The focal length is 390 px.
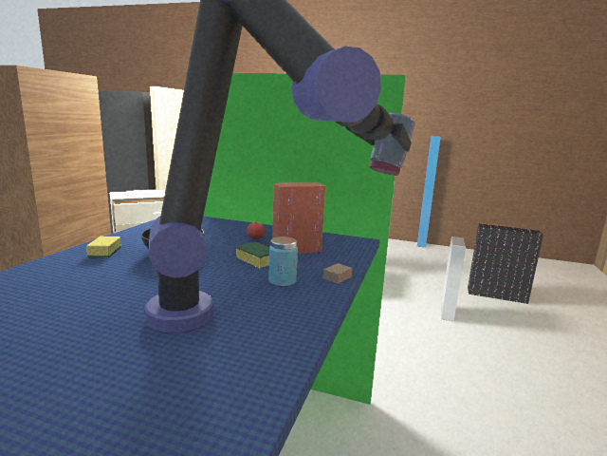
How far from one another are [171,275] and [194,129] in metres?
0.271

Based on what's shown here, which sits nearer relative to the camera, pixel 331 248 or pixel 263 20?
pixel 263 20

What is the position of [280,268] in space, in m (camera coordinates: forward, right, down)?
(0.967, -0.057, 0.099)

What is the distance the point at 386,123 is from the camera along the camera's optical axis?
711 mm

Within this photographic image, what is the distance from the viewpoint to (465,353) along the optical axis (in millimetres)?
2294

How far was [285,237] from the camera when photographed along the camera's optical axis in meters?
1.004

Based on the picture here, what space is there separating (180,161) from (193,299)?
0.902 feet

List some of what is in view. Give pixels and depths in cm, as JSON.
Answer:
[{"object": "box", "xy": [337, 273], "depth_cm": 102.0}, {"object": "sponge", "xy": [253, 254], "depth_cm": 110.6}, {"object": "jar", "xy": [390, 150], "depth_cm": 84.7}]

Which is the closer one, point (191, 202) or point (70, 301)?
point (191, 202)

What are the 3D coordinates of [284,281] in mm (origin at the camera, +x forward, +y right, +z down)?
(977, -48, 133)

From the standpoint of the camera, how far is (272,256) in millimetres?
971

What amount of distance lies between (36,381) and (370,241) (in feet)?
3.392

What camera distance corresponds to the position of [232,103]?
169.9 centimetres

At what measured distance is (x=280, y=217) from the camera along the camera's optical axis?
1.180 m

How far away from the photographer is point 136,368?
651mm

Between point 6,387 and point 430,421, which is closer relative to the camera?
point 6,387

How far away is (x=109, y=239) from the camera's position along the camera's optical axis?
1.168 m

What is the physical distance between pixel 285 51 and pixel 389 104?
3.236 ft
